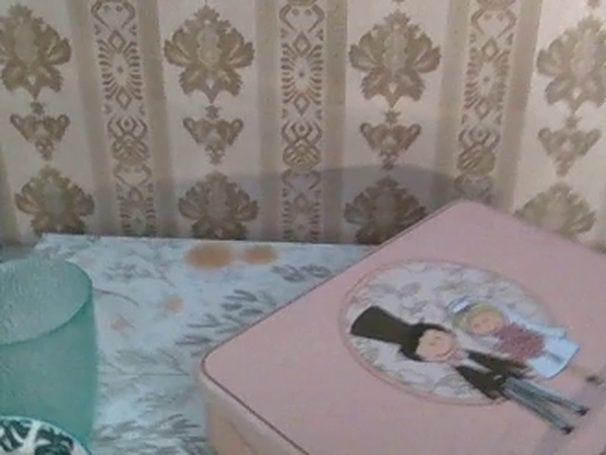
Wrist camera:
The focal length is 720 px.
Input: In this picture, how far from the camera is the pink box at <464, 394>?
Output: Estimated at 0.343 m.
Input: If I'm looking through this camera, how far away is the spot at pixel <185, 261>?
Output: It's roughly 0.591 m from the lens.
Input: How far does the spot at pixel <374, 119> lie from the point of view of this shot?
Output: 0.565 m from the camera.
